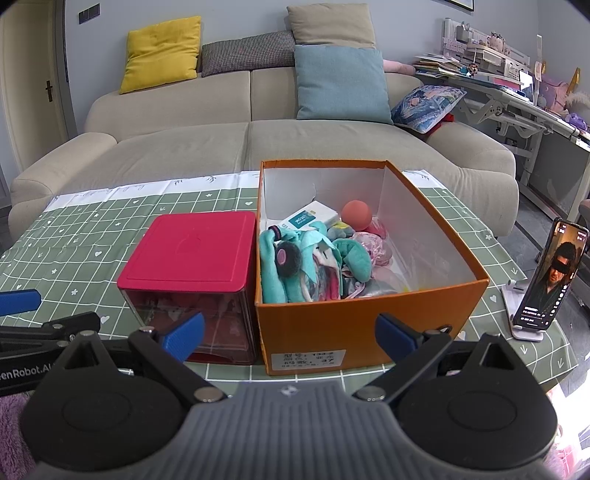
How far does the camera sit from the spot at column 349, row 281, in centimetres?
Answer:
The camera is 31.7cm from the spot at column 349, row 281.
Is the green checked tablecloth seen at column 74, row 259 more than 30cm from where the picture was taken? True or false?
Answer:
true
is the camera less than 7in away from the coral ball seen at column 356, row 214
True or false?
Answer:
false
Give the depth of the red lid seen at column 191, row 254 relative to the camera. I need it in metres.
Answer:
Looks like 0.231m.
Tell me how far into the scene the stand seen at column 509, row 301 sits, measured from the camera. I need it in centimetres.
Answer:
I'd estimate 31.0cm.
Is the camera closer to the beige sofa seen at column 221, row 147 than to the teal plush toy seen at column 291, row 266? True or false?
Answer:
false
